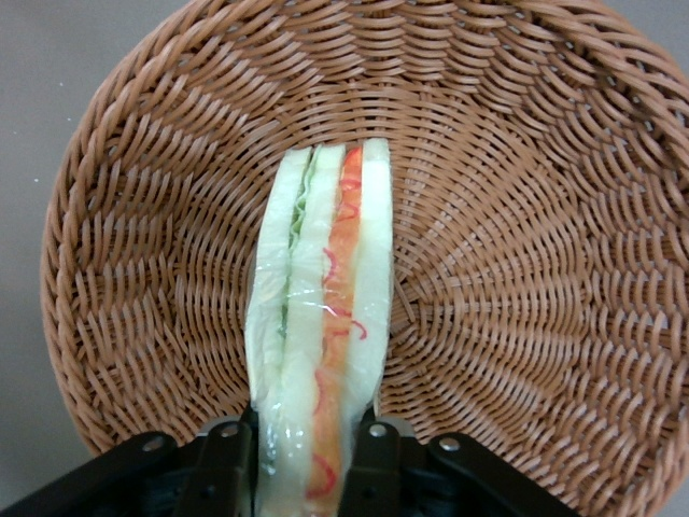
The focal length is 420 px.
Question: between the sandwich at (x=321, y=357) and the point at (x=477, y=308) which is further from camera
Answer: The point at (x=477, y=308)

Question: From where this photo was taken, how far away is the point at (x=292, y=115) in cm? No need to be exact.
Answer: 20 centimeters

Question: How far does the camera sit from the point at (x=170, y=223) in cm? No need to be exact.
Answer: 21 centimeters

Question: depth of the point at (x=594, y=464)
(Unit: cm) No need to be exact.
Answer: 20 centimeters

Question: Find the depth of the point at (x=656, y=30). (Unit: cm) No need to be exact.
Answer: 20 centimeters

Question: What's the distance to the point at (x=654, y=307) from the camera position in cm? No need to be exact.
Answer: 18 centimeters

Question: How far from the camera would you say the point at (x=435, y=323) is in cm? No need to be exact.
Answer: 21 centimeters

